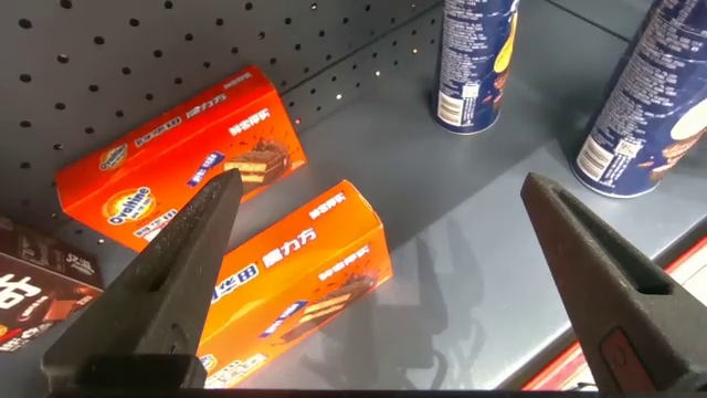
farther from camera (the surface at (117, 65) vs the surface at (616, 28)): the surface at (616, 28)
estimated 3D distance, the surface at (462, 142) to the surface at (672, 56): 6.8 inches
the surface at (462, 142) depth from viewpoint: 14.0 inches
distance from camera to the surface at (140, 152): 10.5 inches
the surface at (505, 349) z-depth: 10.2 inches
depth order the surface at (308, 174) vs the surface at (672, 56) - farther: the surface at (308, 174)
